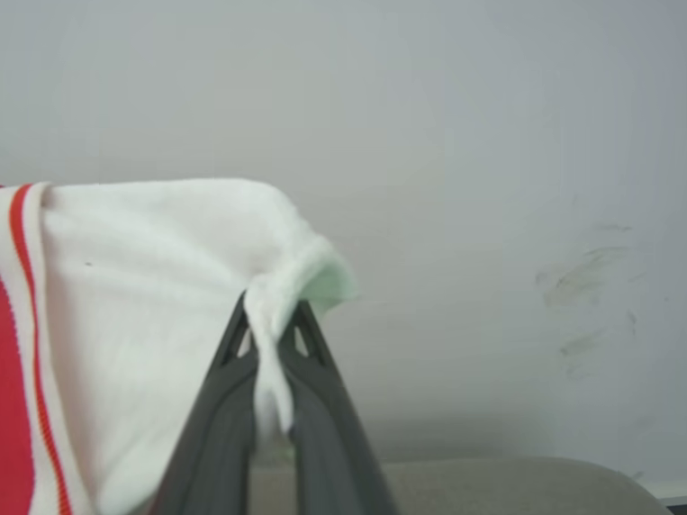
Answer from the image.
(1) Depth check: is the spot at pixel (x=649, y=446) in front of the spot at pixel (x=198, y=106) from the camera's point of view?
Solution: no
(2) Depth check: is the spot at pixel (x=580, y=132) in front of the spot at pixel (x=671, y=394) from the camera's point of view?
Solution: yes
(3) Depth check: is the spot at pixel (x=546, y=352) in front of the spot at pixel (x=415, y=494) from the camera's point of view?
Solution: no
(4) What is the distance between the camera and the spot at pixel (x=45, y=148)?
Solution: 35.6 centimeters
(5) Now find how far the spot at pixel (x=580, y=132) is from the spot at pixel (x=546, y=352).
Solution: 24.3 centimeters
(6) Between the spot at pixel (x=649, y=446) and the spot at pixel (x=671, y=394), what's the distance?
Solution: 9.1 centimeters
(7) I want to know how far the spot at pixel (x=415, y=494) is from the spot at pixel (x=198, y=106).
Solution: 39.7 centimeters
